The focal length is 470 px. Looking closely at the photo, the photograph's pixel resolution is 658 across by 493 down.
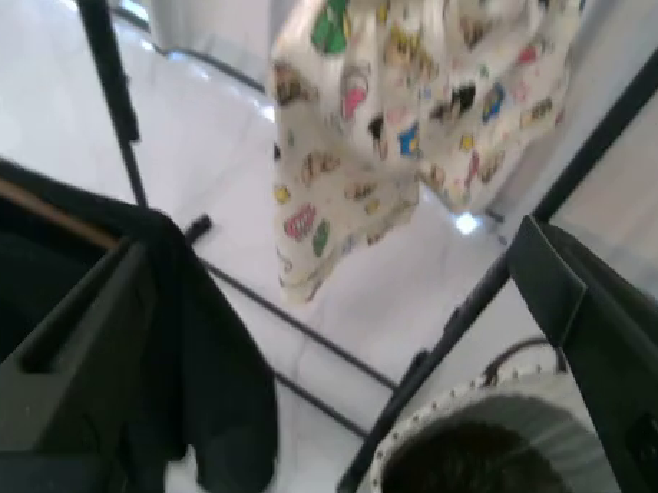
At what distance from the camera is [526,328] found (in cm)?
132.6

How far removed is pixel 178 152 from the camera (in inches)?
61.03

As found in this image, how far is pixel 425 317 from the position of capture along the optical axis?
1306mm

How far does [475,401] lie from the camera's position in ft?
2.84

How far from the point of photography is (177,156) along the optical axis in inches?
60.68

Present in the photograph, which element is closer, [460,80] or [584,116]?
[460,80]

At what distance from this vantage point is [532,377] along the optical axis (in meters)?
0.79

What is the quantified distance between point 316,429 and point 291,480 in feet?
0.41

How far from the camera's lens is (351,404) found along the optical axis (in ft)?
3.73

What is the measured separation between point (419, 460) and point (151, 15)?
5.691 feet

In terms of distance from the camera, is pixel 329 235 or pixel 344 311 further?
pixel 344 311

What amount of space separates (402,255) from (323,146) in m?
1.01

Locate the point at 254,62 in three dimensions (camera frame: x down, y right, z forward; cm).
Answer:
(-69.2, -28.2, 172.7)

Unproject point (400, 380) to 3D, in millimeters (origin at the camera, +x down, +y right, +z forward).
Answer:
(341, 180, 1191)

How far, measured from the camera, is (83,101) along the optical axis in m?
1.63

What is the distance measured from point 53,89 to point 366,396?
1532mm

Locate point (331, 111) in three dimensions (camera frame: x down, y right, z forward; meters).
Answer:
(-0.111, 0.002, 0.381)

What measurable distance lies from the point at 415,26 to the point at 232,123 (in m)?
1.36

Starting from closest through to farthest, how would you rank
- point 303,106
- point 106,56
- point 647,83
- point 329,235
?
point 303,106
point 647,83
point 329,235
point 106,56

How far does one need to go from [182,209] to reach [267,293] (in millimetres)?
393

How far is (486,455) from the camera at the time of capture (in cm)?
102.6

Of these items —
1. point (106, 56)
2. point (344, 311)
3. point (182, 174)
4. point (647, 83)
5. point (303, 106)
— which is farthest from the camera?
point (182, 174)

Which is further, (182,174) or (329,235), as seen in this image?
(182,174)
